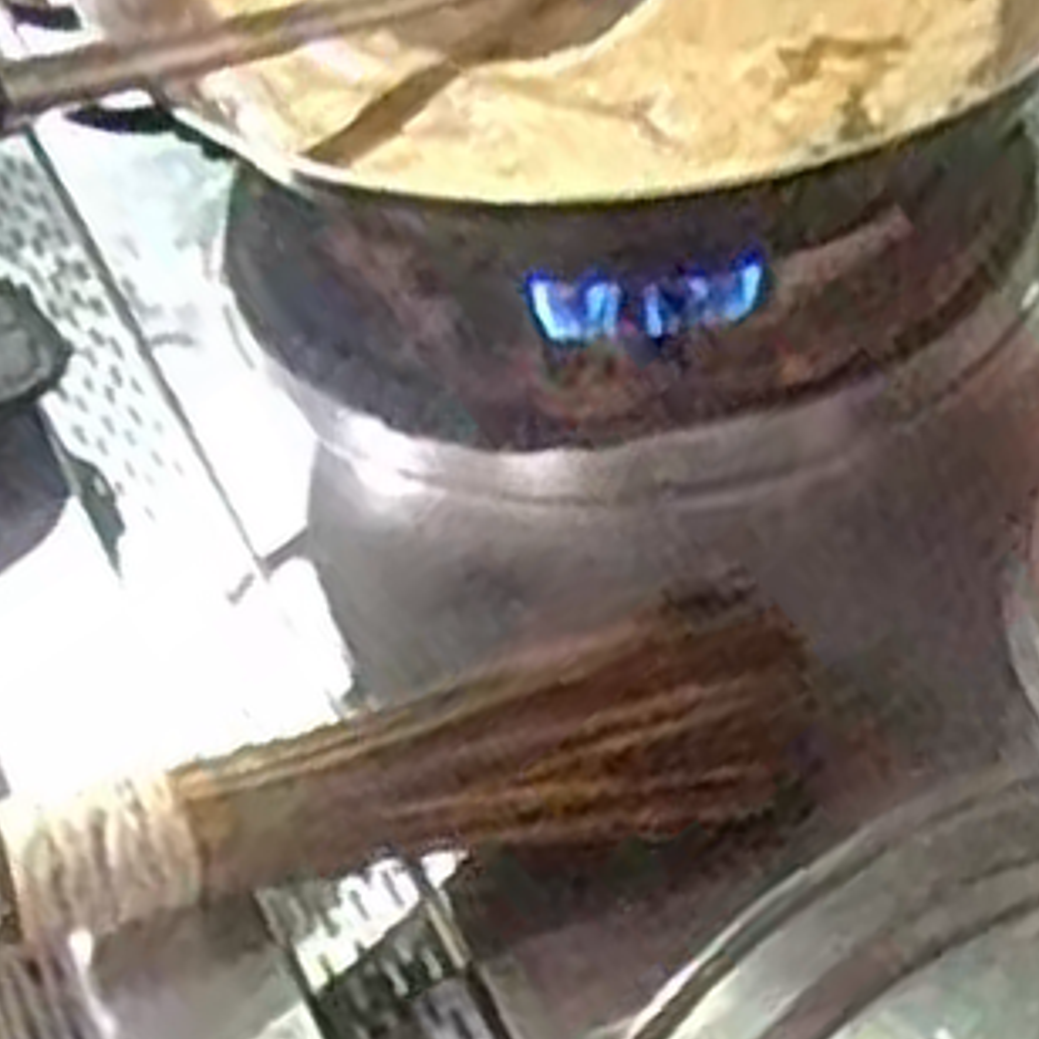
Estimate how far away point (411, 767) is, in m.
0.754
